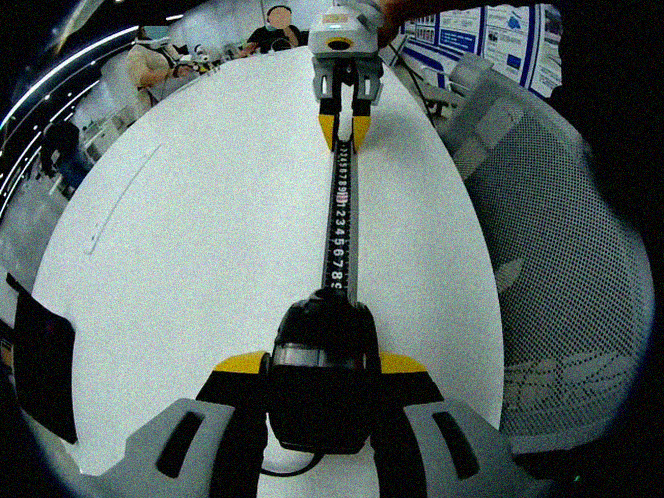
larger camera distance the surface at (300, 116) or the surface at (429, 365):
the surface at (300, 116)
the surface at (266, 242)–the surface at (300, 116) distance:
268 millimeters
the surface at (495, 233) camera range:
203 millimeters
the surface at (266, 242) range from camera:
210 millimeters
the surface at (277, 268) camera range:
196 millimeters
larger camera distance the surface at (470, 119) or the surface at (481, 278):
the surface at (470, 119)
